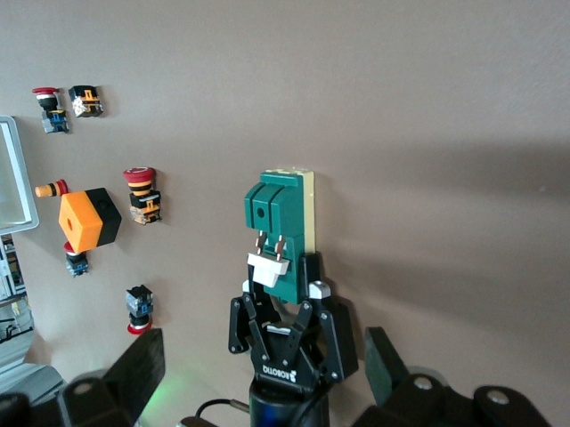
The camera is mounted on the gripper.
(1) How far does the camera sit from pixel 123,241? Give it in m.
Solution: 0.594
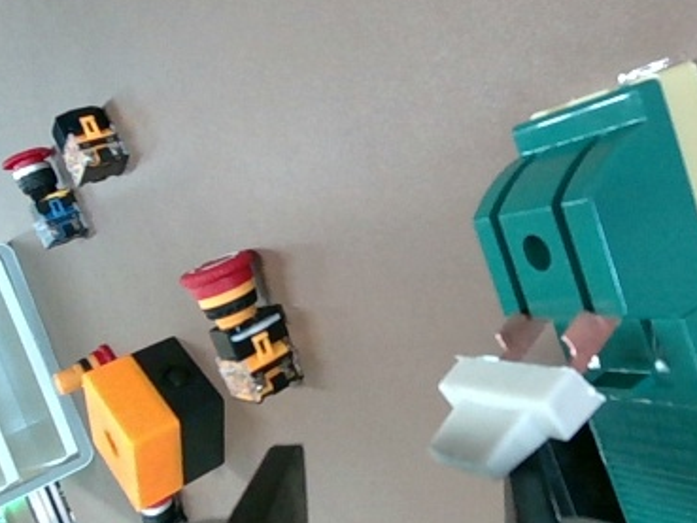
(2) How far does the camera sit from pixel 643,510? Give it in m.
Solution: 0.184
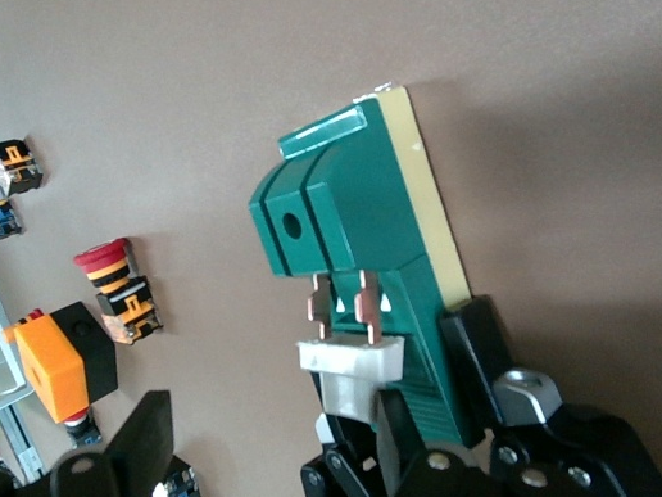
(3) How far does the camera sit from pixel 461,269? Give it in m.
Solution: 0.173
